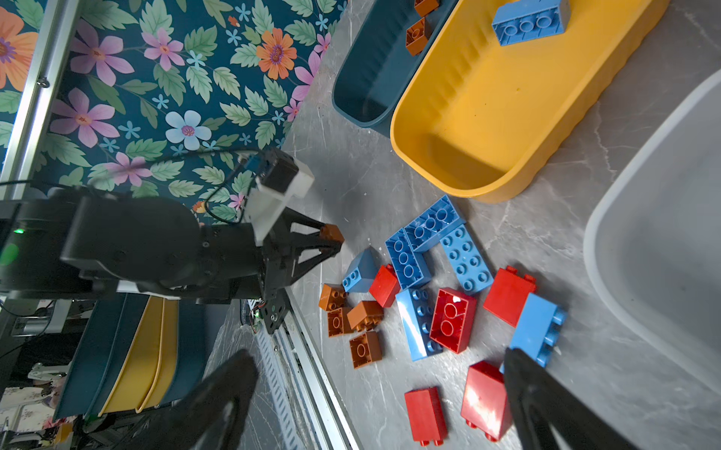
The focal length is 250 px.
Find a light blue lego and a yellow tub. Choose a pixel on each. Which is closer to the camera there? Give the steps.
Light blue lego: pixel (471, 270), depth ≈ 25.2 cm
Yellow tub: pixel (492, 105), depth ≈ 28.2 cm
Compare the depths: 25.2 < 28.2
Closer to the camera: light blue lego
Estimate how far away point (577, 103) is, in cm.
18.9
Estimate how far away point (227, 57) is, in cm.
60.0
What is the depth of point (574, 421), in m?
0.062
